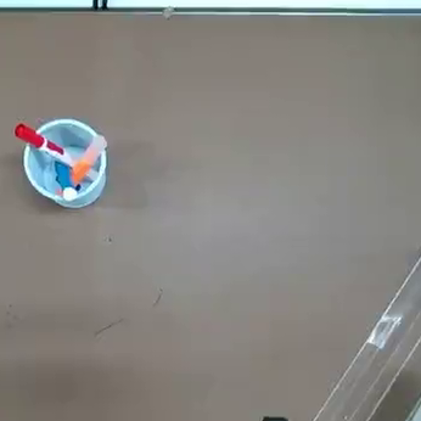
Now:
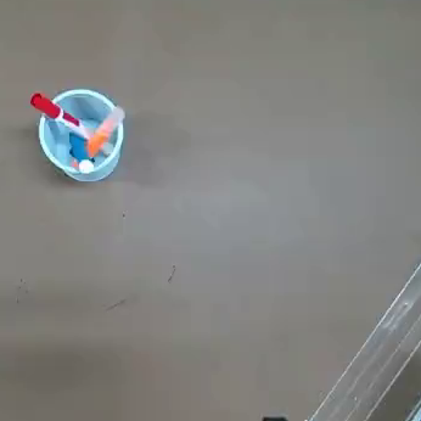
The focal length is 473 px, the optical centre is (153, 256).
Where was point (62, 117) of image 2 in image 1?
[46, 146]
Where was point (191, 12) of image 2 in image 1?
[172, 42]
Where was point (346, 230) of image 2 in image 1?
[329, 250]
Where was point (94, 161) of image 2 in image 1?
[79, 188]
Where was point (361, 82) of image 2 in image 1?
[340, 105]
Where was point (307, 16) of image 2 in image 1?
[285, 43]
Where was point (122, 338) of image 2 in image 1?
[110, 362]
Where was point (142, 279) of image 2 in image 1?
[130, 302]
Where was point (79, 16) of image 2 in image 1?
[64, 48]
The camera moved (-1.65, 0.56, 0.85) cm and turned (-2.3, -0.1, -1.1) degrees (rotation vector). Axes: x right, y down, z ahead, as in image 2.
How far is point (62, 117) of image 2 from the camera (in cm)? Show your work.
In image 1: (46, 146)
Lens distortion: small
With the camera's turn undone = (46, 146) rotated by (2.3, 0.1, 1.1) degrees = (48, 124)
Disparity in x = 48 - 62 = -14 px
Pixels from centre = 48 - 153 = -105 px
Depth = (focal length × move right - pixels from centre × move ahead) / disparity = (473 × (-1.65) - (-105) × 0.85) / (-14) = (-780.45 - (-89.25)) / (-14) = -691.2 / (-14) = 49.4 cm
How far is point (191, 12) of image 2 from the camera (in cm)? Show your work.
In image 1: (172, 42)
Lens distortion: small
With the camera's turn undone = (172, 42) rotated by (2.3, 0.1, 1.1) degrees = (178, 19)
Disparity in x = 178 - 191 = -13 px
Pixels from centre = 178 - 153 = 25 px
Depth = (focal length × move right - pixels from centre × move ahead) / disparity = (473 × (-1.65) - 25 × 0.85) / (-13) = (-780.45 - 21.25) / (-13) = -801.7 / (-13) = 61.7 cm
